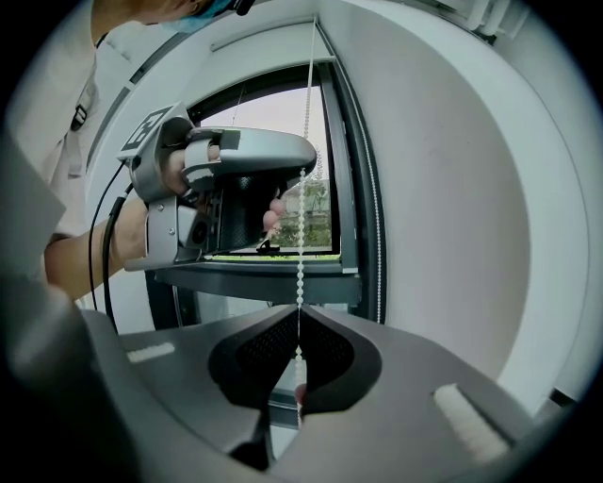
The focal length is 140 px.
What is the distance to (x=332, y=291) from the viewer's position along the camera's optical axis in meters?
0.300

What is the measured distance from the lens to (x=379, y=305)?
239 millimetres

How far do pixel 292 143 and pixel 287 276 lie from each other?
0.268 metres

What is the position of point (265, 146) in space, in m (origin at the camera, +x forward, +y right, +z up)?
(0.091, -0.027, 0.068)

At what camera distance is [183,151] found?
8.3 cm

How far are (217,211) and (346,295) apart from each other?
0.952 ft

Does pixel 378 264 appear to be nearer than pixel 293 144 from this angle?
No

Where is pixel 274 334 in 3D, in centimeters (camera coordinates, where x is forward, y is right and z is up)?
(7.6, -1.7, -5.7)

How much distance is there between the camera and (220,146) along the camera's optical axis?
0.082 meters

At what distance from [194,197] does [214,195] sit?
0.022 meters

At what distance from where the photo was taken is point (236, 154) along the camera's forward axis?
85 millimetres

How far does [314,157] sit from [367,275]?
9.31 inches

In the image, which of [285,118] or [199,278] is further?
[285,118]

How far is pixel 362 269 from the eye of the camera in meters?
0.285

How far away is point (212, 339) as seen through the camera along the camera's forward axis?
0.053 metres

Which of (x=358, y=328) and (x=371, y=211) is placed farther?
(x=371, y=211)

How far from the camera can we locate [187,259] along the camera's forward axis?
92 mm

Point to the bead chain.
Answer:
(301, 236)
